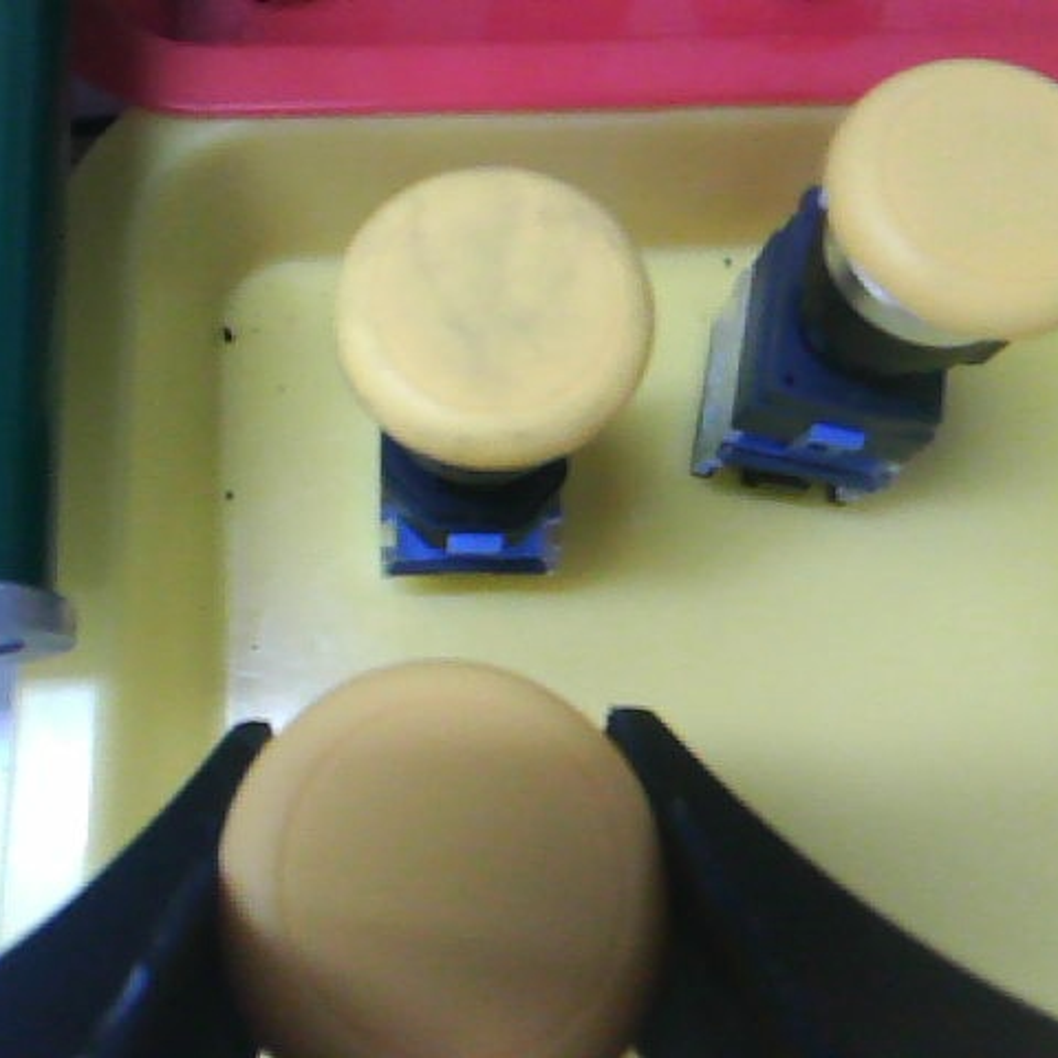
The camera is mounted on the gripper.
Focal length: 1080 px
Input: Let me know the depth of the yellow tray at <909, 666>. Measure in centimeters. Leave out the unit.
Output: 19.3
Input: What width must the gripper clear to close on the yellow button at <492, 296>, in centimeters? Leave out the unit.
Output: 3.6
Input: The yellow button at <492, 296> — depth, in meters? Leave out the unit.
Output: 0.125
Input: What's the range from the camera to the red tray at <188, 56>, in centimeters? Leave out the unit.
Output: 18.8
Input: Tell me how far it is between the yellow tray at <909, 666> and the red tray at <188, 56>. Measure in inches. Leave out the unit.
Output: 6.5
